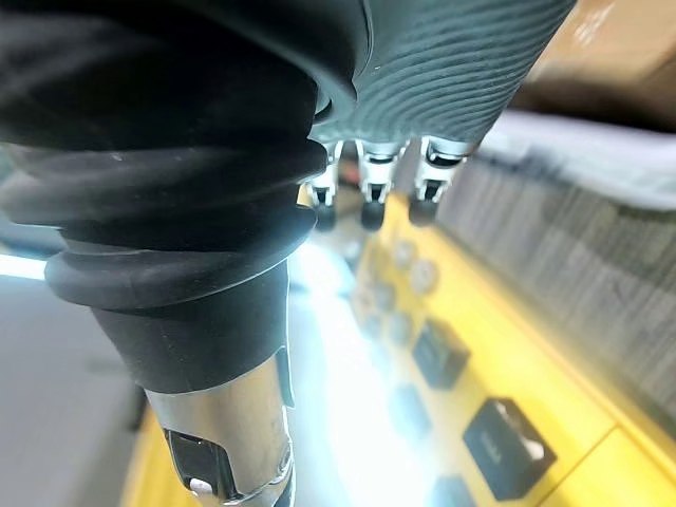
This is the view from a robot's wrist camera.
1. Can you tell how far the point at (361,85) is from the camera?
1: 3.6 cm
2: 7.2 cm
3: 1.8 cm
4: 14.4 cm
2: 7.2 cm
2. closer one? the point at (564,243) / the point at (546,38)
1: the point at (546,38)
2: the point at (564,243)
1: the point at (546,38)
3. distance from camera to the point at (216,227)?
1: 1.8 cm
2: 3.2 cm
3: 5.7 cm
3: 5.7 cm
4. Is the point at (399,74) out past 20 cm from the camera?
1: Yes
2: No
2: No
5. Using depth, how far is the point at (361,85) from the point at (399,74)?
0.9 cm
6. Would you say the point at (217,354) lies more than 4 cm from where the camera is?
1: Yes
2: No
1: Yes
